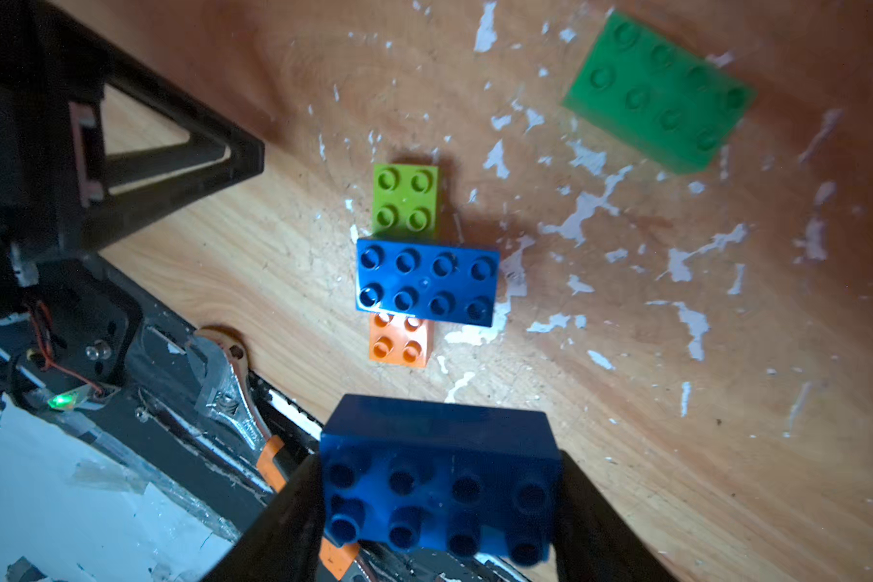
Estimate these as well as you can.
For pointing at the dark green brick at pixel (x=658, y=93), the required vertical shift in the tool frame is up.
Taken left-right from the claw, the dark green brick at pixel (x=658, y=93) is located 0.09 m right.
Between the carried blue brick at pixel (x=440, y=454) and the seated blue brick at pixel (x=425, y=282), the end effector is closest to the carried blue brick.
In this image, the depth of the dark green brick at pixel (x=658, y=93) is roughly 0.13 m.
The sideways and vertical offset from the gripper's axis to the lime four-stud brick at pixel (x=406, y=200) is 0.02 m left and 0.05 m up.
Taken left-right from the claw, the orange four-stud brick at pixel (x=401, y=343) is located 0.02 m left.
